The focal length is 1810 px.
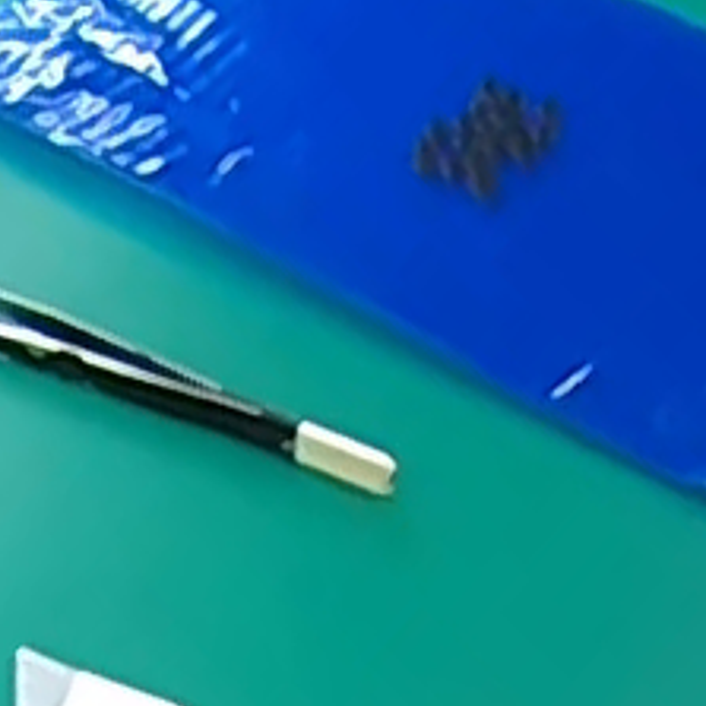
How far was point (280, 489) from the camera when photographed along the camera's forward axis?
372 millimetres

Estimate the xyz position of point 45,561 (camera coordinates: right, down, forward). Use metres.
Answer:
(-0.060, 0.041, 0.353)

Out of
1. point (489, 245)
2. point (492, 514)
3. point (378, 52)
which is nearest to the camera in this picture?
point (492, 514)

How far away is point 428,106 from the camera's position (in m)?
0.46

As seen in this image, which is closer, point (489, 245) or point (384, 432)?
point (384, 432)

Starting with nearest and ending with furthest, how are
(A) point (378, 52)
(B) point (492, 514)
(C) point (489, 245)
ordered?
(B) point (492, 514)
(C) point (489, 245)
(A) point (378, 52)

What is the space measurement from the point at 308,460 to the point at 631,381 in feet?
0.25

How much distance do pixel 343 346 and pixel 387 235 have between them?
42mm

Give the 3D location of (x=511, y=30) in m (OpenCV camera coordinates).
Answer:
(0.041, -0.084, 0.474)

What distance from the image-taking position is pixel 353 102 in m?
0.46

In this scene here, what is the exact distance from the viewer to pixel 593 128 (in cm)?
45.7

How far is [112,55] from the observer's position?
18.19 inches

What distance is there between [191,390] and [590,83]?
5.84 inches

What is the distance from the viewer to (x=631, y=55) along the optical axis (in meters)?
0.47

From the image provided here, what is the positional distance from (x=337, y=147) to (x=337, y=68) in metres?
0.03

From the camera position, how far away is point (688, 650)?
14.33 inches

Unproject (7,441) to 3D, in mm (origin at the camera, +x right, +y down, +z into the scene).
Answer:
(-71, 18, 370)

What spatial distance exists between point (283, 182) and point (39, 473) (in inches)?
4.23

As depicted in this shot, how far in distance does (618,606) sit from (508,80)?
15.6cm

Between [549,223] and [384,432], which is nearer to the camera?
[384,432]

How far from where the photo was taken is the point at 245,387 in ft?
1.25

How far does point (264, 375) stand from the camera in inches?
15.13
